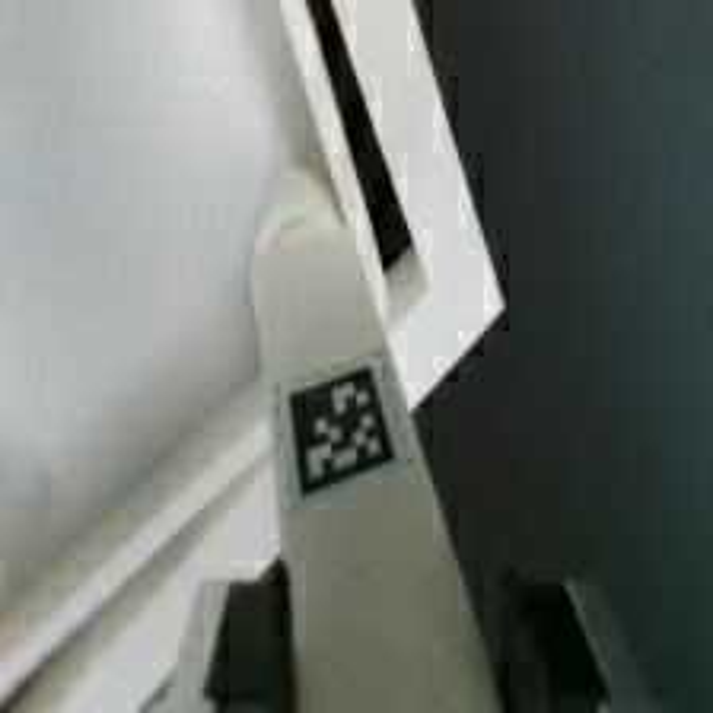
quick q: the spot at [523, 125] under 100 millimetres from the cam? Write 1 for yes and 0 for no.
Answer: 0
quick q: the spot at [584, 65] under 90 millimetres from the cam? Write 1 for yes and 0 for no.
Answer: 0
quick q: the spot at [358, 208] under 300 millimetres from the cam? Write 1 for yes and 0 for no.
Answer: 1
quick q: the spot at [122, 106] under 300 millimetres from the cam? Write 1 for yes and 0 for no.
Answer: 1
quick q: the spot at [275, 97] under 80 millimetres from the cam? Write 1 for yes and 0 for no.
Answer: 0
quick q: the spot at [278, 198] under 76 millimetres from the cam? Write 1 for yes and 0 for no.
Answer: 0
